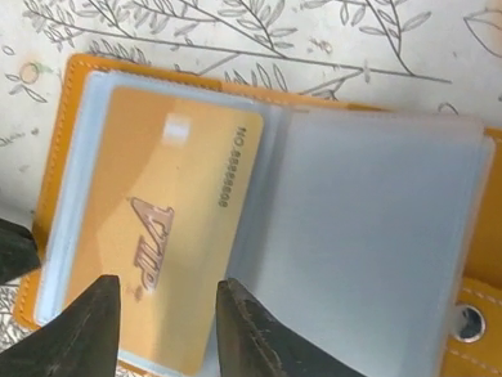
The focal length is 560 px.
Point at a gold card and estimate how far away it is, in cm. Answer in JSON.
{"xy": [178, 142], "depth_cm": 17.5}
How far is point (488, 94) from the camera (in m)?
0.154
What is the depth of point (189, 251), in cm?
17.5
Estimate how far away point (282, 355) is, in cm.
9.1
